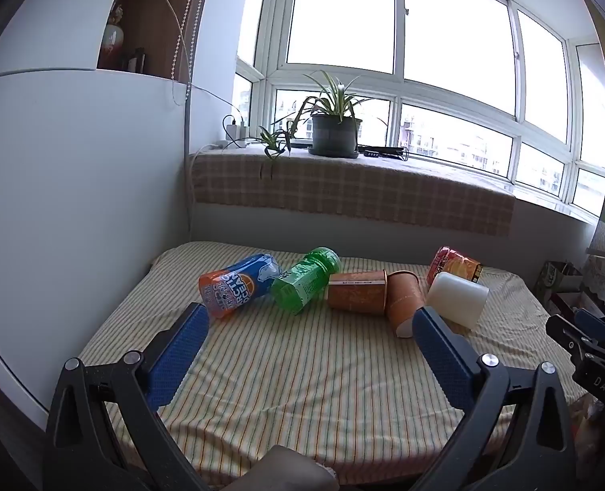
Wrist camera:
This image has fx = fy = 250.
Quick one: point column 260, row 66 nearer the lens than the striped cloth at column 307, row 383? no
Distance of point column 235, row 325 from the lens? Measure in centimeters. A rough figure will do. 33 cm
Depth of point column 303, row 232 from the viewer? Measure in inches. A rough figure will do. 24 in
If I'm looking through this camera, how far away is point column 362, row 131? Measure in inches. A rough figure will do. 48 in
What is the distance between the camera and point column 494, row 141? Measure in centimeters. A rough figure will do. 109 cm
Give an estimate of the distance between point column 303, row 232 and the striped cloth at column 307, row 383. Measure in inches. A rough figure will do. 16 in
